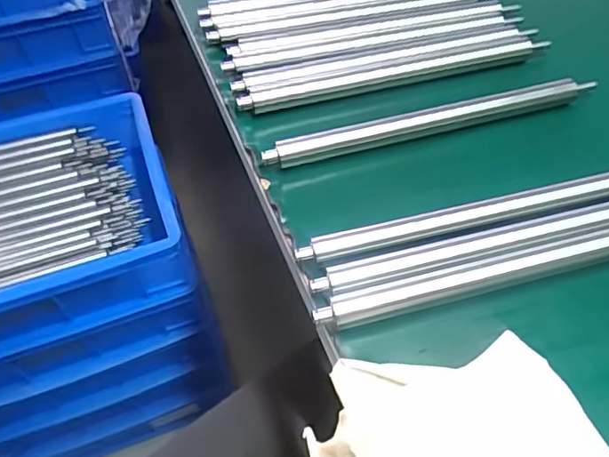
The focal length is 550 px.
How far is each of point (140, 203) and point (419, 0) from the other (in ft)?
1.505

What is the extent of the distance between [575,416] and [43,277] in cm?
56.6

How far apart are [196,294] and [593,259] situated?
21.46 inches

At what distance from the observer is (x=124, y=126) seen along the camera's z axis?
818 mm

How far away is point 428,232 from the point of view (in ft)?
1.116

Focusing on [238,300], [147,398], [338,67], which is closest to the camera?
[338,67]

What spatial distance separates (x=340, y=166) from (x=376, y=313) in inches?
5.31

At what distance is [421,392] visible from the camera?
0.895ft

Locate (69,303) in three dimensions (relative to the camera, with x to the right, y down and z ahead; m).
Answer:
(-0.283, 0.091, 0.683)

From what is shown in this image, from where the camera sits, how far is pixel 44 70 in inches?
39.68

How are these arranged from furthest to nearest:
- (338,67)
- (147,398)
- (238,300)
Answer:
(238,300)
(147,398)
(338,67)

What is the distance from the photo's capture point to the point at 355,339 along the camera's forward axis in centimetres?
32.2

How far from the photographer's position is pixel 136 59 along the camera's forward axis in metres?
1.371

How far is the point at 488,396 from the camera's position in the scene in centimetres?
25.8

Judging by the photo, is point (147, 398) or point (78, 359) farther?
point (147, 398)

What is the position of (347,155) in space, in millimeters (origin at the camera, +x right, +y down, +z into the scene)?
(32, -54, 400)

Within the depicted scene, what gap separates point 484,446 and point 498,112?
0.859ft

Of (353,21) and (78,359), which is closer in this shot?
(353,21)

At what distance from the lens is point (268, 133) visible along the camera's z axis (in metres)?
0.447

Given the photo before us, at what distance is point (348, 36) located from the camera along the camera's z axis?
0.471 meters

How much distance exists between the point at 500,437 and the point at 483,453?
0.011 metres

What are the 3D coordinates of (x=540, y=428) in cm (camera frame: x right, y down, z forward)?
(11.2, 9.5, 25.2)

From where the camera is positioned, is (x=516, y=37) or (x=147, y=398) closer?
(x=516, y=37)
